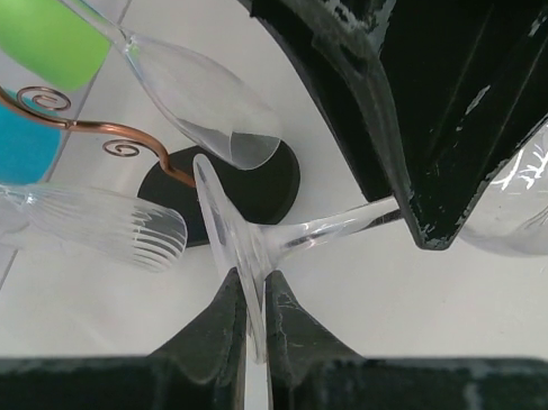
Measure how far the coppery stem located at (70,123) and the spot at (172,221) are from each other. About 118 millimeters
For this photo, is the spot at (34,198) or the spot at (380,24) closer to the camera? The spot at (380,24)
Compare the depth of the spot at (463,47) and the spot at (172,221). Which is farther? The spot at (172,221)
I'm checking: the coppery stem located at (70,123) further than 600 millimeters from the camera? No
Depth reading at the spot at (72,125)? About 356 millimeters
